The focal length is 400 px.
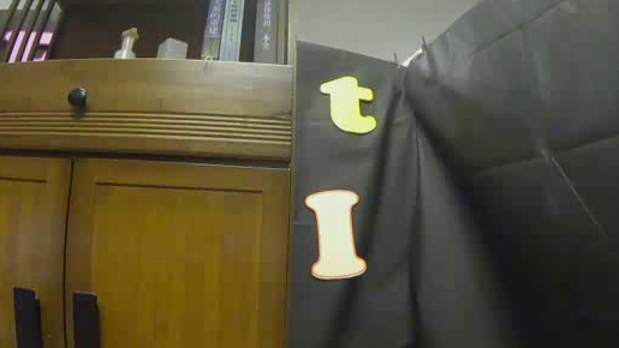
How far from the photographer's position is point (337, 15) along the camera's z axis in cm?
163.4

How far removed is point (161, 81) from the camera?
1.561 feet

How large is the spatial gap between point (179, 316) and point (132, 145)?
0.246 meters

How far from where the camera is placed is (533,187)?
2.615 ft

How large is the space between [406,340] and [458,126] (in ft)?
2.714

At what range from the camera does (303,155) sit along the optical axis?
134.2 cm

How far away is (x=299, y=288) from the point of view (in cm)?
118.7

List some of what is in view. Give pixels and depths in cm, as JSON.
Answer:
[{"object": "dark vertical handle", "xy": [27, 334], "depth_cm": 33.0}, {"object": "brown wooden shoe cabinet", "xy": [106, 294], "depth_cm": 39.8}, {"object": "round knob", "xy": [77, 99], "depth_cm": 42.4}]

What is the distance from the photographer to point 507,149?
90.1 cm

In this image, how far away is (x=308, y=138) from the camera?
1.377 meters

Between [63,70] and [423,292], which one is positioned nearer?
[63,70]

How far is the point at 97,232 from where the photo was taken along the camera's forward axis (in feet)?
1.354

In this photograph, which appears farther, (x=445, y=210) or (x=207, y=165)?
(x=445, y=210)

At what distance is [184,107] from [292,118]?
5.62 inches

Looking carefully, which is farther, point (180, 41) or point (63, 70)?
point (180, 41)

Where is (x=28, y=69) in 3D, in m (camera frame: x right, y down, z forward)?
(-0.398, -0.182, 0.430)

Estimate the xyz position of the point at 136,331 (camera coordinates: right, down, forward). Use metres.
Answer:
(-0.206, 0.218, 0.397)

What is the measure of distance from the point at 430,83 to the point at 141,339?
1319mm
